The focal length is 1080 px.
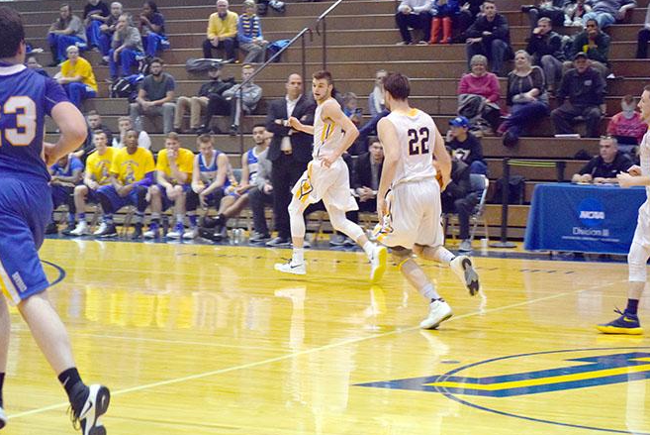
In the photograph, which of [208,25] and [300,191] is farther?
[208,25]

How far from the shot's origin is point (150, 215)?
16.1 metres

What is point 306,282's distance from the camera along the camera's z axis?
10.5m

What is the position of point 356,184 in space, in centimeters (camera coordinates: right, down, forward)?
(41, -43, 1412)

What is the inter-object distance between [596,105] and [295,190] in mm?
6301

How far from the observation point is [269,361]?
6.60 meters

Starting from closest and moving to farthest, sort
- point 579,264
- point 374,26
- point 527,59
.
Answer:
point 579,264 < point 527,59 < point 374,26

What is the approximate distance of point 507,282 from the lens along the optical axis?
1058 cm

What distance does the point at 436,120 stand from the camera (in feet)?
53.9

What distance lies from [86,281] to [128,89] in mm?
9695

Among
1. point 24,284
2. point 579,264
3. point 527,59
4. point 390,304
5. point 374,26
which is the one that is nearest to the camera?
point 24,284

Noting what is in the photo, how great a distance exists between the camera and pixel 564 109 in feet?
50.7

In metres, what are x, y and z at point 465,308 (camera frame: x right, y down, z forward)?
(1.16, 0.75, 8.93)

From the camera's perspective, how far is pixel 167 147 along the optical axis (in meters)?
15.2

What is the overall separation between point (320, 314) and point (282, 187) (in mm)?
5539

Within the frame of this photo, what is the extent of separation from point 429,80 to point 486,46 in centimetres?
108

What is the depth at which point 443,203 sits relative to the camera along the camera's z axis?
13608 mm

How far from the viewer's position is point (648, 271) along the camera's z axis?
38.7ft

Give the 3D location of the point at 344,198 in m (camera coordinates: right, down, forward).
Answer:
(0.20, -0.19, 10.86)

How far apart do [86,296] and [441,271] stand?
3.91 meters

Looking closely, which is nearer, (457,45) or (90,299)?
(90,299)

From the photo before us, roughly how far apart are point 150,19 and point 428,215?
46.2 feet

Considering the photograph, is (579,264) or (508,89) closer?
(579,264)
